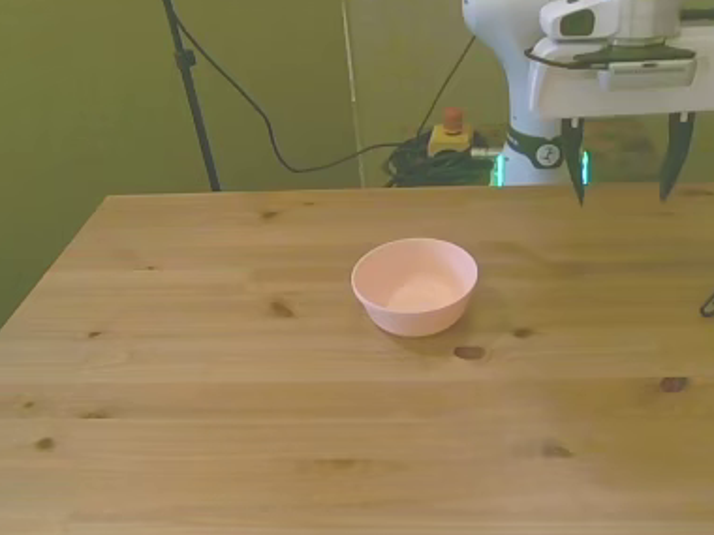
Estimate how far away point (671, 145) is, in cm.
73.3
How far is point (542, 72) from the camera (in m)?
0.692
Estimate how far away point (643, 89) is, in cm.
70.2
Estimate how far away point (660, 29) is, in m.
0.655
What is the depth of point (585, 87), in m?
0.702
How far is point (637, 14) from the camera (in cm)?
64.7
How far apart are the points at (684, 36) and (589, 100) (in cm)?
10.2
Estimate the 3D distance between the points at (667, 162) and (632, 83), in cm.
9.4
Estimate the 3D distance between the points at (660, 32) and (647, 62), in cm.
4.1
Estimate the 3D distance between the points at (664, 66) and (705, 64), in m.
0.038
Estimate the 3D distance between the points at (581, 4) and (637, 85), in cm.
9.4
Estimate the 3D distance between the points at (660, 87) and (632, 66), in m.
0.034
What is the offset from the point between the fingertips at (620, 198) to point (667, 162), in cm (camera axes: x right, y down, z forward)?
3.9, -3.4, -3.0
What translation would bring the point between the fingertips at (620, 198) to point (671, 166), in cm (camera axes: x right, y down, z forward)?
4.3, -3.0, -2.9
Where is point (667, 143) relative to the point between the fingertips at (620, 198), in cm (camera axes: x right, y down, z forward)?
3.7, -5.2, -3.6
